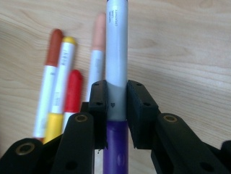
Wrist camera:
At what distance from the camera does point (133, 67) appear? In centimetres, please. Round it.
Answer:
18 centimetres from the camera.
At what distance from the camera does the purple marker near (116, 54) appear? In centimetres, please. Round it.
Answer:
10 centimetres from the camera.
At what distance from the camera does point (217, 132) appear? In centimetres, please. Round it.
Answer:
16 centimetres from the camera.
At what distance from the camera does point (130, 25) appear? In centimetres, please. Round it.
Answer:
19 centimetres from the camera.
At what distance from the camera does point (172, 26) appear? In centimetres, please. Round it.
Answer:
18 centimetres from the camera.
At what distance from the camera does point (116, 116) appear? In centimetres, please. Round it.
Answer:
10 centimetres from the camera.
